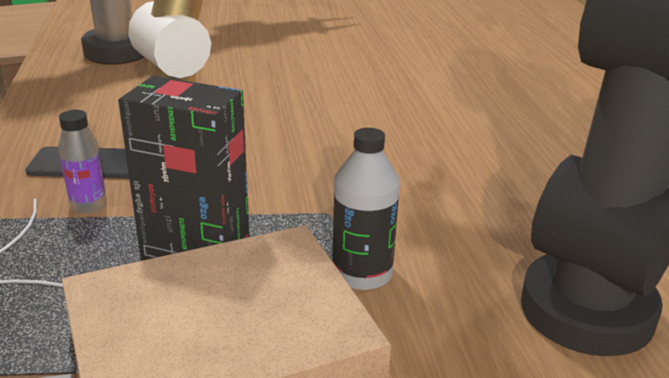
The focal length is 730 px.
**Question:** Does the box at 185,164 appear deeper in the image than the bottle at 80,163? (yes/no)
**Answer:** no

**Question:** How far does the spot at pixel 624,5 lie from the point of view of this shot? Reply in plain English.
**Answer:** Looks like 0.568m.

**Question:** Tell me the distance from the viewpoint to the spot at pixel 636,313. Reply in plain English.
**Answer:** The spot at pixel 636,313 sits about 0.683m away.

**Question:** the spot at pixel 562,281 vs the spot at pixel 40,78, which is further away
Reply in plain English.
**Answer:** The spot at pixel 40,78, I'd say.

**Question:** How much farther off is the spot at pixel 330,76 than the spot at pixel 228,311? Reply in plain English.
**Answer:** The spot at pixel 330,76 is 0.605m farther back.

